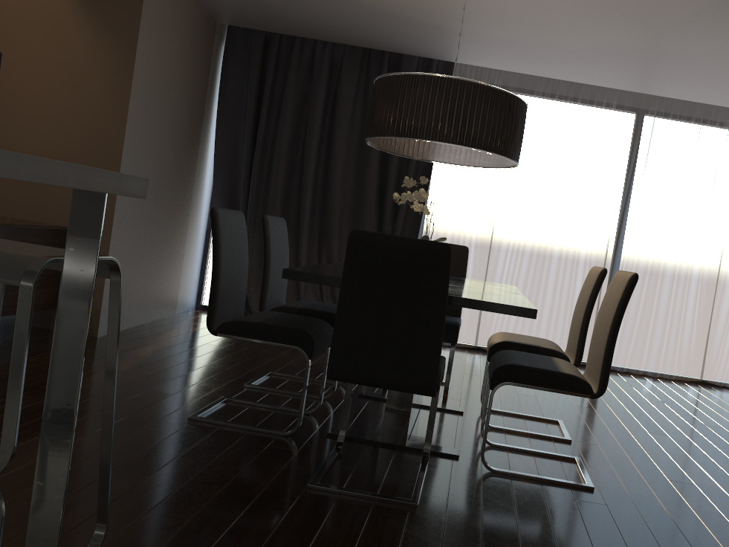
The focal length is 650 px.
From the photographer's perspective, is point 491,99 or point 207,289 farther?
point 207,289

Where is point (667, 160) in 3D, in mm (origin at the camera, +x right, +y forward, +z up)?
(2818, 5802, 1051)

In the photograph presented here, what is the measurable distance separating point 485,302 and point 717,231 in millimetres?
4378

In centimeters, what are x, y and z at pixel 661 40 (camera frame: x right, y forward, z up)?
(195, 408, 153)

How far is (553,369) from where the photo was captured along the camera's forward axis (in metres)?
2.79

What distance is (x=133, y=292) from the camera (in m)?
4.95

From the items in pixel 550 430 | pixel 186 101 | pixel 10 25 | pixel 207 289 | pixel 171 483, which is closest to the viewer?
pixel 171 483

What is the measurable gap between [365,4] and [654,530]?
3.70 m

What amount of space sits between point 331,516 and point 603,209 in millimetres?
4594

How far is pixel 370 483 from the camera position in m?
2.56

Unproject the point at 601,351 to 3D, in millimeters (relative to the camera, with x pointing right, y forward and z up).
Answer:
(1046, 2797, -348)

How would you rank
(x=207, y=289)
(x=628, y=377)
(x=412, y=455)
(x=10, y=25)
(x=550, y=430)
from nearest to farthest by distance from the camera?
(x=412, y=455) → (x=550, y=430) → (x=10, y=25) → (x=628, y=377) → (x=207, y=289)

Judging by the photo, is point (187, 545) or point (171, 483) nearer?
point (187, 545)

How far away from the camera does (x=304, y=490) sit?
2.42 m

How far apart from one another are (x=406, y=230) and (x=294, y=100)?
4.96ft

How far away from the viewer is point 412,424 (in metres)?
3.30

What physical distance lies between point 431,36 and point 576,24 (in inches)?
47.5

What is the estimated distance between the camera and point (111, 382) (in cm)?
184

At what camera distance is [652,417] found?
430 centimetres

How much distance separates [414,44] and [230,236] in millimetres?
2867

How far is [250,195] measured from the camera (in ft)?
19.4

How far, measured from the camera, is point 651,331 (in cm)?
597
